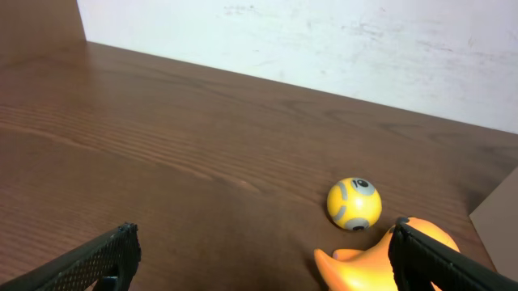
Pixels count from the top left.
If the picture loses rows of pixels from its top, does the yellow ball outlast the orange-yellow toy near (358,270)?
A. yes
B. no
B. no
For the longest reach from an image edge to the yellow ball, should the arm enter from the left or right edge?
A. left
B. right
A. left
If the yellow ball is the target, which direction of camera turn would worsen the aim, left or right?
A. right
B. left
B. left
